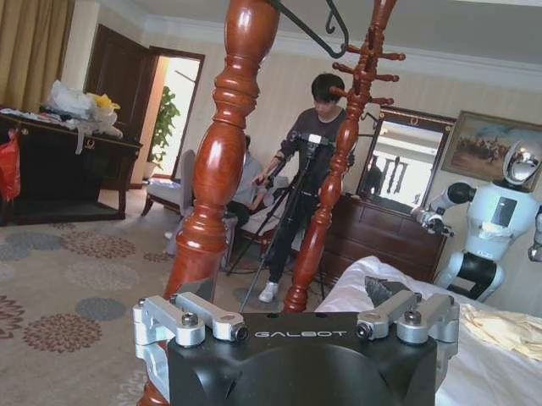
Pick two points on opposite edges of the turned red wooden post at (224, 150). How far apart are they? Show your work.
Real span ≈ 6.9 cm
Edges: (200, 145), (243, 155)
Span in pixels = √((243 - 200)² + (155 - 145)²) = 44 px
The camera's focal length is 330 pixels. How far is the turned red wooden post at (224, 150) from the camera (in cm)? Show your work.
Depth = focal length · real span / span in pixels = 330 · 6.9 / 44 = 51.8 cm
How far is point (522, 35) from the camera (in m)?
2.66
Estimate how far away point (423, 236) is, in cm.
300.3
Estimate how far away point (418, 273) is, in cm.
303.7
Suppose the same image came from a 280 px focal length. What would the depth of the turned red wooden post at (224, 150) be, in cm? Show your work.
Depth = focal length · real span / span in pixels = 280 · 6.9 / 44 = 43.9 cm
